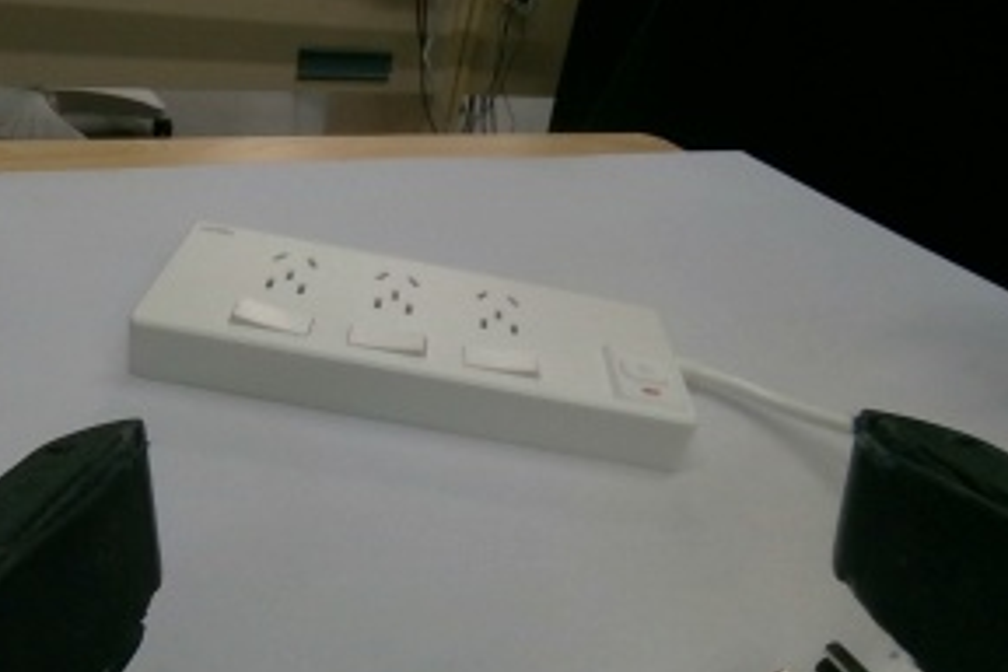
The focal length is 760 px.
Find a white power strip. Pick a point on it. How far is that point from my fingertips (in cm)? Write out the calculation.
Where the fingertips would meet: pixel (481, 453), depth ≈ 11.4 cm
White power strip: pixel (285, 320), depth ≈ 28.8 cm
Forward = object depth - fingertip depth = 28.8 - 11.4 = 17.4 cm
Right of the fingertips ≈ -6.0 cm
Down from the fingertips ≈ -3.9 cm
Distance = √(forward² + right² + down²) = √(17.4² + (-6.0)² + (-3.9)²) = 18.8 cm
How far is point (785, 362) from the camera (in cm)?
38.6
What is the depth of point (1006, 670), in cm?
7.0
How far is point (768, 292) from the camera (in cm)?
45.0
